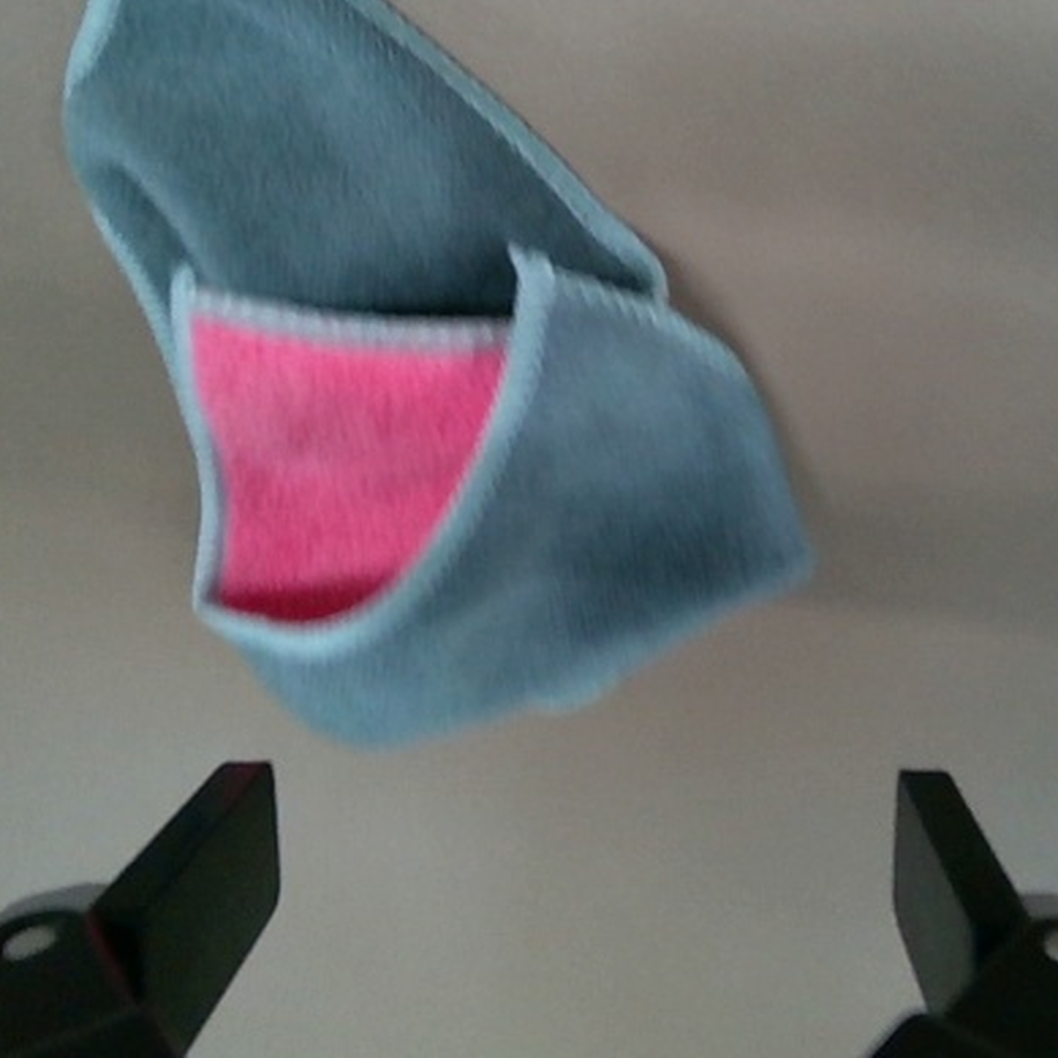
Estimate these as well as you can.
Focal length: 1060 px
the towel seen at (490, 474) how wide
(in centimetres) 10.2 centimetres
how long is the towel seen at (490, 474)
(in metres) 0.182 metres
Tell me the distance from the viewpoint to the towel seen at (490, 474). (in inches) 7.6 inches
